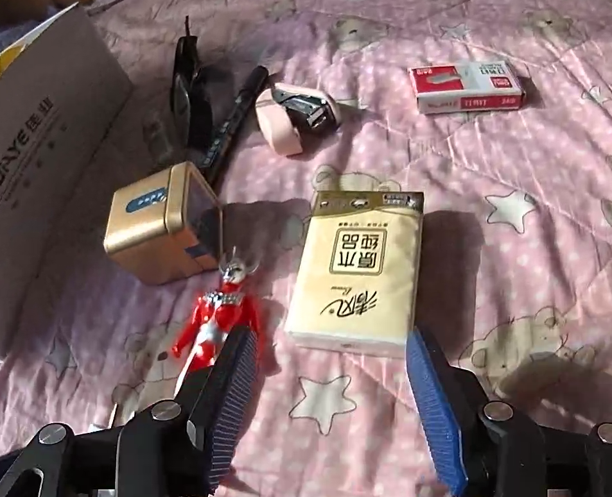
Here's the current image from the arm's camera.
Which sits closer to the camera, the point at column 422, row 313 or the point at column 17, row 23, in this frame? The point at column 422, row 313
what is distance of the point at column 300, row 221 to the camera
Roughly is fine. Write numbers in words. Twenty-two centimetres
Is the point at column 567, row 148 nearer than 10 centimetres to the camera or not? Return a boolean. False
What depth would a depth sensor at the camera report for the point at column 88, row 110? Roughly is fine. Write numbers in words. Thirty-one centimetres
